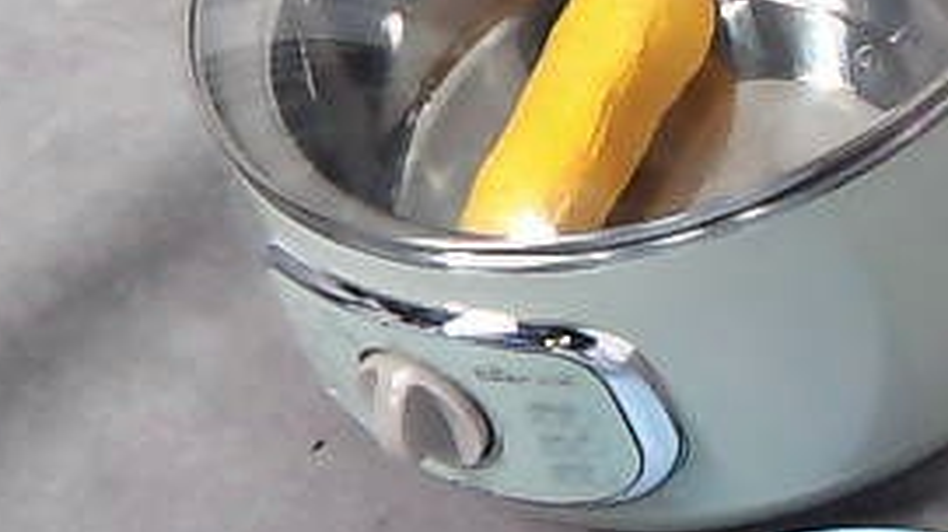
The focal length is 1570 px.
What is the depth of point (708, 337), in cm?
36.0
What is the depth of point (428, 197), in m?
0.49
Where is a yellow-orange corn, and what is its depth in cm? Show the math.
Pixel: (592, 85)
Edges: (533, 70), (660, 137)
Size in the image = √((660 - 533)² + (137 - 70)²) = 144 px
Real size ≈ 4.2 cm
Distance = focal length × real size / size in the image = 1570 × 4.2 / 144 = 45.8 cm
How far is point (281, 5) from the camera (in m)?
0.45
